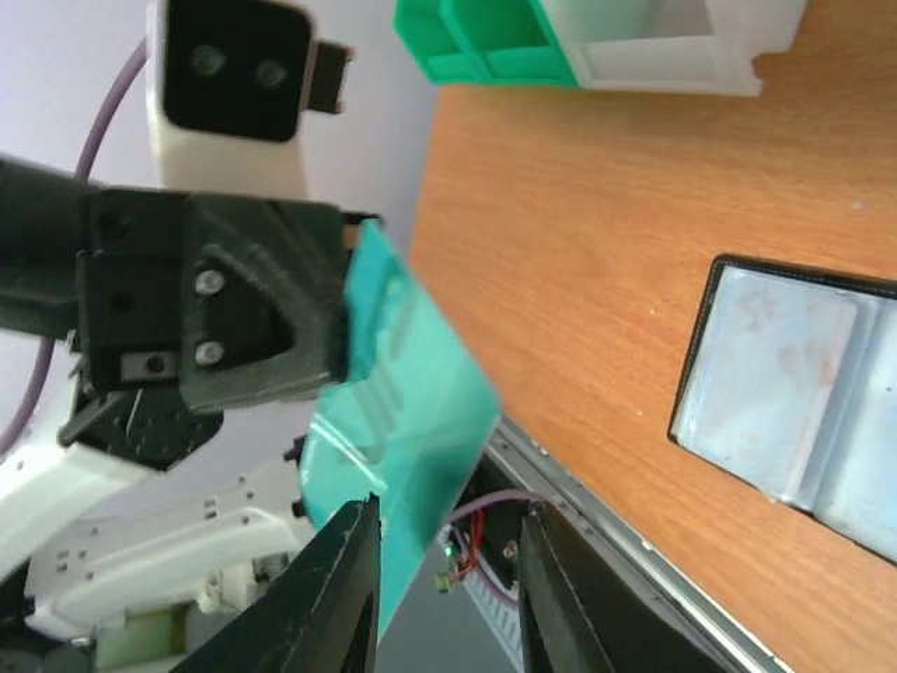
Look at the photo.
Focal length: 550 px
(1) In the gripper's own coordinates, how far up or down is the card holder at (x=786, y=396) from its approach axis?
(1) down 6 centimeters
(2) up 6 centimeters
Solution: (1) down 6 centimeters
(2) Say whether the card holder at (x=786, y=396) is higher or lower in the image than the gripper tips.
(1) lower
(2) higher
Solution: (2) higher
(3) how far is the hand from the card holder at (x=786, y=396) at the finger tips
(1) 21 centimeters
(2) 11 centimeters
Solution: (1) 21 centimeters
